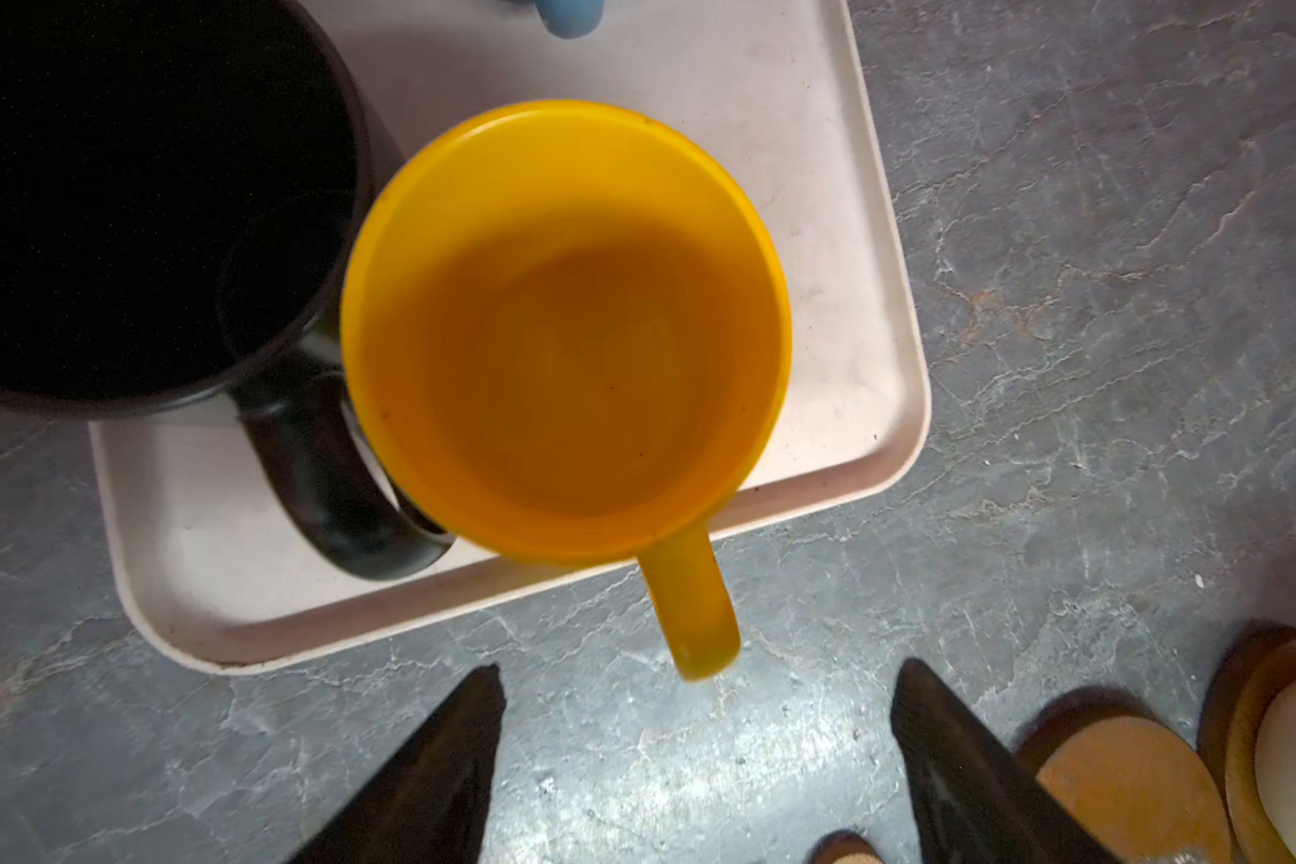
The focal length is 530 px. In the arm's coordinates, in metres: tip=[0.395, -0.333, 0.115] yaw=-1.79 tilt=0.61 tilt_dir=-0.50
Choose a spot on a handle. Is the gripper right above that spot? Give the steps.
Handle: at (689, 600)
Going straight down, the gripper lands at: (677, 661)
Error right in the image ≈ 0.002 m
Error up in the image ≈ 0.012 m
Image right, in the arm's axes = (cos(yaw), sin(yaw)) = (cos(-1.79), sin(-1.79)) = (-0.217, -0.976)
Image up, in the arm's axes = (-sin(yaw), cos(yaw)) = (0.976, -0.217)
Move = error right × image right + error up × image up = 0.002 × (-0.217, -0.976) + 0.012 × (0.976, -0.217) = (0.011, -0.005) m
Target = tip + move = (0.395, -0.333) + (0.011, -0.005) = (0.406, -0.338) m
Distance to move = √(0.011² + (-0.005)²) = 0.012 m
Lined up (within 0.02 m)? 0.012 < 0.02, so yes
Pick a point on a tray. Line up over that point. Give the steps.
Tray: at (888, 379)
Going straight down, the gripper lands at: (677, 661)
Error right in the image ≈ 0.101 m
Error up in the image ≈ 0.070 m
Image right, in the arm's axes = (cos(yaw), sin(yaw)) = (cos(-1.79), sin(-1.79)) = (-0.217, -0.976)
Image up, in the arm's axes = (-sin(yaw), cos(yaw)) = (0.976, -0.217)
Move = error right × image right + error up × image up = 0.101 × (-0.217, -0.976) + 0.070 × (0.976, -0.217) = (0.046, -0.114) m
Target = tip + move = (0.395, -0.333) + (0.046, -0.114) = (0.441, -0.447) m
Distance to move = √(0.046² + (-0.114)²) = 0.123 m
Lined up to begin with (within 0.02 m)? 0.123 ≥ 0.02, so no
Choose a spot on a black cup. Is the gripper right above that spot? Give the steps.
Black cup: at (138, 168)
Going straight down, the gripper lands at: (677, 661)
Error right in the image ≈ -0.128 m
Error up in the image ≈ 0.106 m
Image right, in the arm's axes = (cos(yaw), sin(yaw)) = (cos(-1.79), sin(-1.79)) = (-0.217, -0.976)
Image up, in the arm's axes = (-sin(yaw), cos(yaw)) = (0.976, -0.217)
Move = error right × image right + error up × image up = -0.128 × (-0.217, -0.976) + 0.106 × (0.976, -0.217) = (0.131, 0.102) m
Target = tip + move = (0.395, -0.333) + (0.131, 0.102) = (0.526, -0.231) m
Distance to move = √(0.131² + 0.102²) = 0.166 m
Lined up (within 0.02 m)? 0.166 ≥ 0.02, so no
